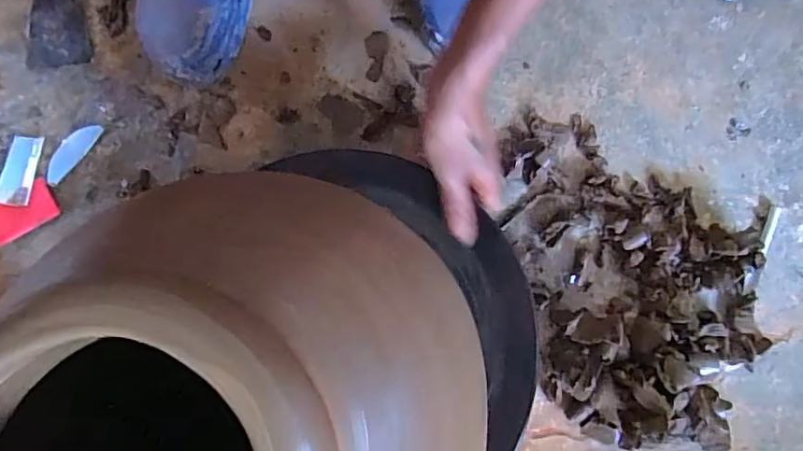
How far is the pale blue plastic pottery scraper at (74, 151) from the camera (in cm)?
59.9
